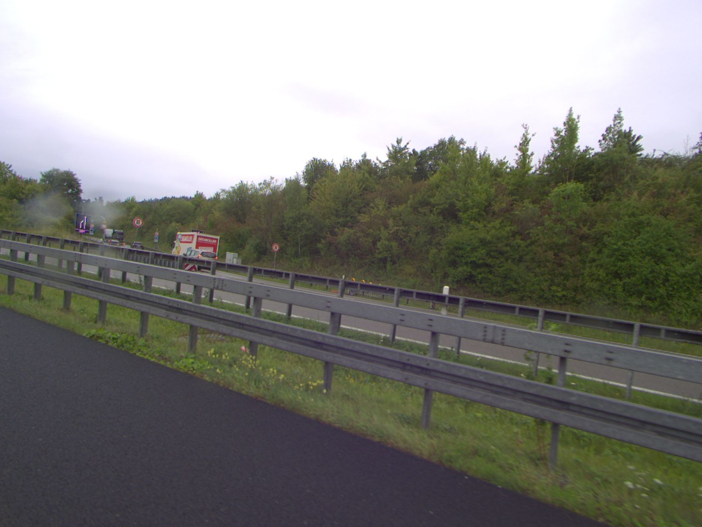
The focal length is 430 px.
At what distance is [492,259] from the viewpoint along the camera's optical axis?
92.2 feet

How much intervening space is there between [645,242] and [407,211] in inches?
715

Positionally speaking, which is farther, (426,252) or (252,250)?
(252,250)

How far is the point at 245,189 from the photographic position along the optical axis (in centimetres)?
7512

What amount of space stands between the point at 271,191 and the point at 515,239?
29087 millimetres

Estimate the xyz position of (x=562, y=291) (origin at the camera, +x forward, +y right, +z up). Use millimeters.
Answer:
(24766, 12244, -1560)

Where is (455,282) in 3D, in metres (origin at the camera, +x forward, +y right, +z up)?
(29.92, 7.28, -1.26)

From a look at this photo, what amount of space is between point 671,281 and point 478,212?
1262cm

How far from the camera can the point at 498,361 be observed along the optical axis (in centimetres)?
787

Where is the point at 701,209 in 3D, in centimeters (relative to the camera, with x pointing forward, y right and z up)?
(2335, 1925, 284)

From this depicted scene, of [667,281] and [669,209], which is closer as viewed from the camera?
[667,281]

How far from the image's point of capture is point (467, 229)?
29639 millimetres

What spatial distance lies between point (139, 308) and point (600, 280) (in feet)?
81.5

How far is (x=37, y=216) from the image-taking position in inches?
1904

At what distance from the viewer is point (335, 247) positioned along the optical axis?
140ft

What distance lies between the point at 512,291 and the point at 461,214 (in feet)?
24.8

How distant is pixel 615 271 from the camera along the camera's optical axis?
77.7ft

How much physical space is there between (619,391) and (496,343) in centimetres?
362

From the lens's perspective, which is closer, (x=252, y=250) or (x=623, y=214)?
(x=623, y=214)

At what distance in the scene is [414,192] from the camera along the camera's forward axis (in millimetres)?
41164

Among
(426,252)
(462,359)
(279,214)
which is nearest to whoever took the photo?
(462,359)

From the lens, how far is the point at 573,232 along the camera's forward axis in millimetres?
27125

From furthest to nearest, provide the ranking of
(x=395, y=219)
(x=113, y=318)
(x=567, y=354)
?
1. (x=395, y=219)
2. (x=113, y=318)
3. (x=567, y=354)
